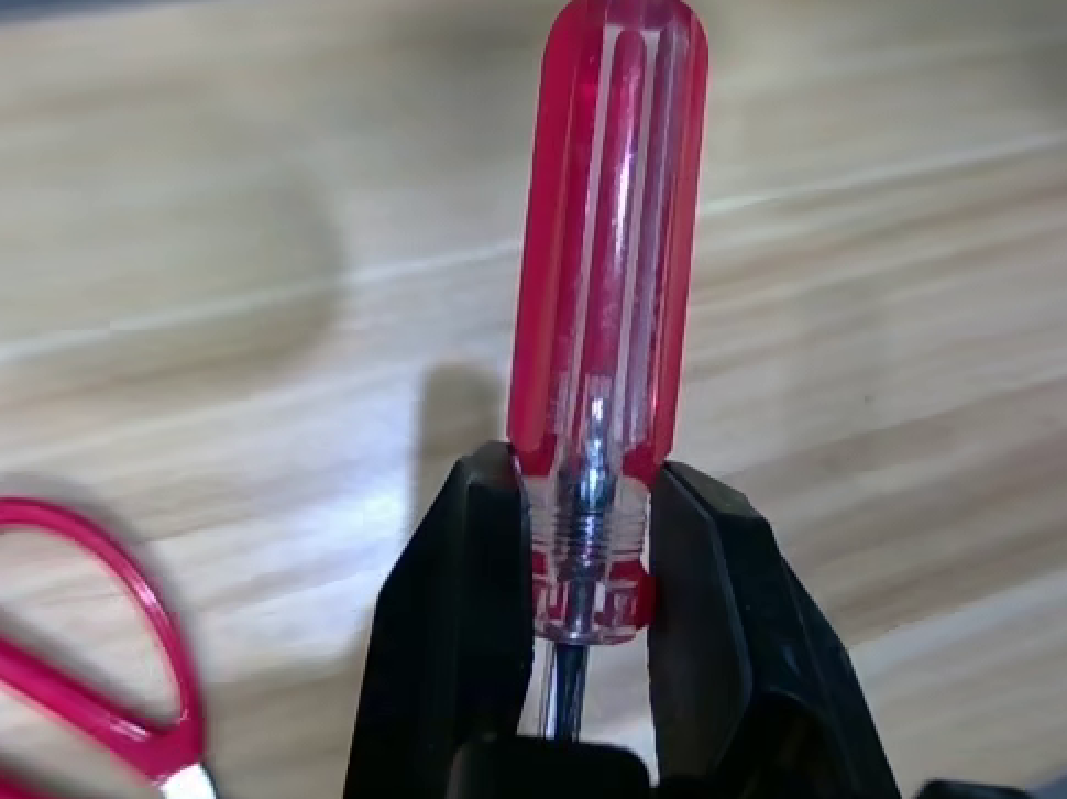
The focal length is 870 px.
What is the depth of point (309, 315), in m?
0.241
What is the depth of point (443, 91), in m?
0.261
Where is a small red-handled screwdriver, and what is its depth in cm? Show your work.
Location: (599, 348)
Opposite edges: (513, 353), (677, 369)
Size in pixels = √((677 − 513)² + (369 − 353)²) = 165 px
Real size ≈ 2.2 cm
Depth = focal length × real size / size in pixels = 870 × 2.2 / 165 = 11.6 cm
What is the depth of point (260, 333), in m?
0.238
